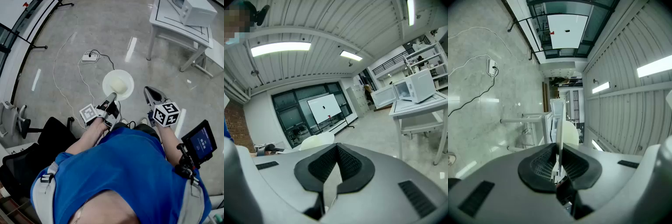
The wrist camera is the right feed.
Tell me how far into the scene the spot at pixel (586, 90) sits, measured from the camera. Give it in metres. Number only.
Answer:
3.541
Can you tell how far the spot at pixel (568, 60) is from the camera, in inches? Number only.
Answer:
96.3
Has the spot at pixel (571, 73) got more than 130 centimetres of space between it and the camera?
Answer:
yes
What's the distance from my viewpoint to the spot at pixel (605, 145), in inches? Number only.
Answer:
81.0
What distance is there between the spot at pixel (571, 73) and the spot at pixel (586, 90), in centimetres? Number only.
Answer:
126.6
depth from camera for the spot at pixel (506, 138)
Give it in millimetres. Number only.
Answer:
788
